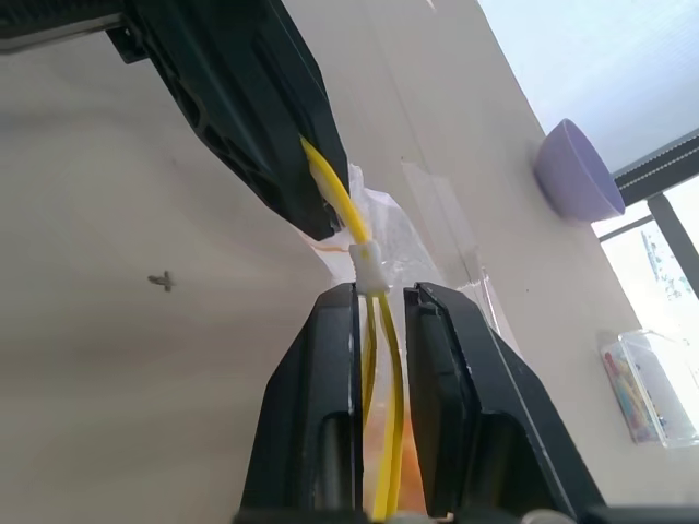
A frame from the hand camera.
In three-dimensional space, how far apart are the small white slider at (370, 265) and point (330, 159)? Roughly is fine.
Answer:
~3 centimetres
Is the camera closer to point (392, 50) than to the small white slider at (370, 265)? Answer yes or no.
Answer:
No
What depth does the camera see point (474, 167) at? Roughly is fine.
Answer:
~39 centimetres
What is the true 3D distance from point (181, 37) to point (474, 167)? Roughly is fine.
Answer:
~34 centimetres
